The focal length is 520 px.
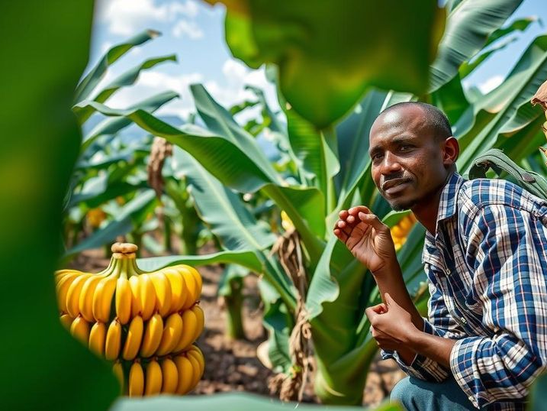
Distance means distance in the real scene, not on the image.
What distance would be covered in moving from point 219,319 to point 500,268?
3172 mm

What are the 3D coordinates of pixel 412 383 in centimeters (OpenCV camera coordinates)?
(31, 39, 113)

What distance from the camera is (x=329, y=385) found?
1679 mm

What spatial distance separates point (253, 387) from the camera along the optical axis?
253cm

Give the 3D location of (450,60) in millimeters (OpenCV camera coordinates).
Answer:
(455, -372, 1311)

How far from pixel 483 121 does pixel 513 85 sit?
0.16m

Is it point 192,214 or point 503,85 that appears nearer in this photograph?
point 503,85

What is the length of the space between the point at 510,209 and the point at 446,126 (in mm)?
264

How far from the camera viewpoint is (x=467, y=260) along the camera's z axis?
887 millimetres

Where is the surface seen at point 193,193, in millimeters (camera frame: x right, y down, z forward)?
(-302, -45, 1989)

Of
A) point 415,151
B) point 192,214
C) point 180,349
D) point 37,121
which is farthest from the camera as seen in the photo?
point 192,214

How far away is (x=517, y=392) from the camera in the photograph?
0.75 meters

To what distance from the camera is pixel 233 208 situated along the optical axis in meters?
1.96

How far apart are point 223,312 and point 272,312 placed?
5.71 ft

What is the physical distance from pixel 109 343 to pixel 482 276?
80cm

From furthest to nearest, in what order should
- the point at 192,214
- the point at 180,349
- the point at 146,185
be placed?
1. the point at 192,214
2. the point at 146,185
3. the point at 180,349

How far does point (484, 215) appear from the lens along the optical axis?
82 centimetres

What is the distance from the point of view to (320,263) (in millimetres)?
1443

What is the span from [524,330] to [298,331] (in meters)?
0.86

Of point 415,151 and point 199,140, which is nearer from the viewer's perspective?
point 415,151

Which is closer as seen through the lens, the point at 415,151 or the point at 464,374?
the point at 464,374

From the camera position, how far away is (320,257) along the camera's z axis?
1557 mm

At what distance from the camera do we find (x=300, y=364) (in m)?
1.54
